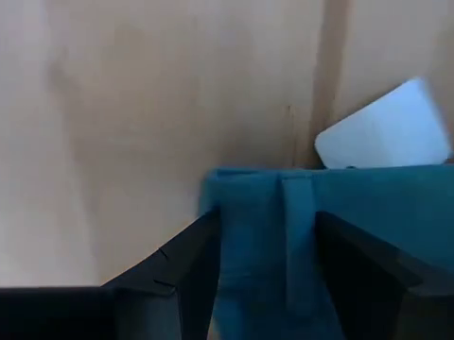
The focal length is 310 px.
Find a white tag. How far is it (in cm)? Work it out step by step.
Position in the image: (385, 127)
Edges: (324, 165), (440, 115)
Apparent size = √((440 - 324)² + (165 - 115)²) = 126 px
Actual size ≈ 4.8 cm
Depth = focal length · actual size / apparent size = 310 · 4.8 / 126 = 11.8 cm
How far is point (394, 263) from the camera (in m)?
0.067
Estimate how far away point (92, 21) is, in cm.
9.8
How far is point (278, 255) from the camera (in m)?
0.105
